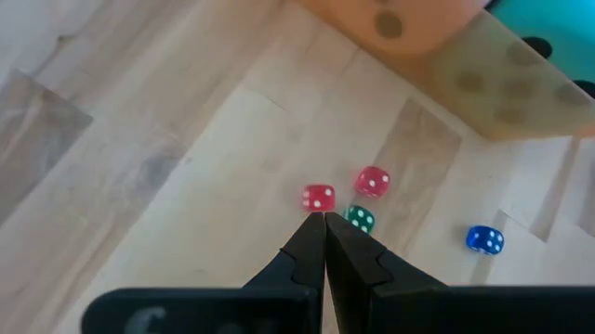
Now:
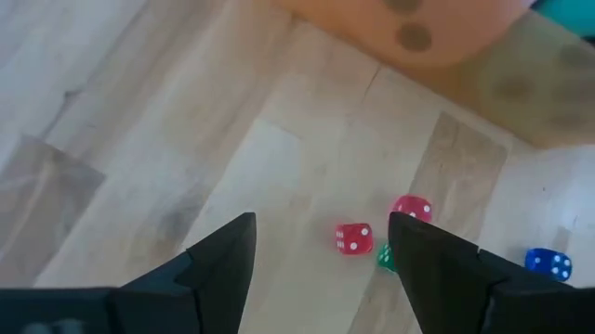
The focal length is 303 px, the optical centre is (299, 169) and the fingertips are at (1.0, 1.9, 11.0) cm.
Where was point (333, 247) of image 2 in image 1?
[299, 204]
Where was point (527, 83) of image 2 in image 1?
[481, 77]
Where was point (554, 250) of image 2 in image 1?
[492, 228]
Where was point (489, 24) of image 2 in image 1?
[450, 19]
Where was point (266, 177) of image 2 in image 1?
[244, 138]
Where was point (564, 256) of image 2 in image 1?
[499, 232]
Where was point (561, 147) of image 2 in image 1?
[508, 141]
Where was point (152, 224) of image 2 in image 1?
[132, 168]
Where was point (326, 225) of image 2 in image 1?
[294, 186]
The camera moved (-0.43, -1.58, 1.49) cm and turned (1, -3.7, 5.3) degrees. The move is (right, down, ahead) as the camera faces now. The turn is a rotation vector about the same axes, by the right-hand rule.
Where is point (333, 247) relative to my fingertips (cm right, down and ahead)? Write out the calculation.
Same point in image 1: (299, 204)
Lens distortion: small
With the camera's turn undone = (299, 204) rotated by (-1, 3.7, -5.3) degrees = (322, 208)
Shift in y = 208 - 247 = -39 px
Pixels from centre = 208 - 169 = 39 px
Depth = (focal length · move down - pixels from centre · move ahead) / shift = (303 · (-1.58) - 39 · 1.49) / (-39) = (-478.74 - 58.11) / (-39) = -536.85 / (-39) = 13.8 cm
Right of the camera = (x - centre x) · depth / focal length = (333 - 299) · 13.8 / 303 = 1.5 cm
Down from the camera = (y - centre y) · depth / focal length = (247 - 169) · 13.8 / 303 = 3.6 cm
From the fingertips = (right, down, depth) - fingertips = (1.5, 3.6, 13.8) - (1.0, 1.9, 11.0) = (0.5, 1.7, 2.8) cm
Between the fingers? no
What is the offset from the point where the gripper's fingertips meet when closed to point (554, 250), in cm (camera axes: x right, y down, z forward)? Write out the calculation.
Same point in image 1: (492, 228)
Lens distortion: small
With the camera's turn undone = (492, 228) rotated by (-1, 3.7, -5.3) degrees = (527, 216)
Shift in y = 216 - 250 = -34 px
Pixels from centre = 216 - 169 = 47 px
Depth = (focal length · move down - pixels from centre · move ahead) / shift = (303 · (-1.58) - 47 · 1.49) / (-34) = (-478.74 - 70.03) / (-34) = -548.77 / (-34) = 16.1 cm
Right of the camera ≈ 13.8 cm
Down from the camera ≈ 4.4 cm
From the fingertips = (right, down, depth) - fingertips = (13.8, 4.4, 16.1) - (1.0, 1.9, 11.0) = (12.8, 2.5, 5.1) cm
Between the fingers? no
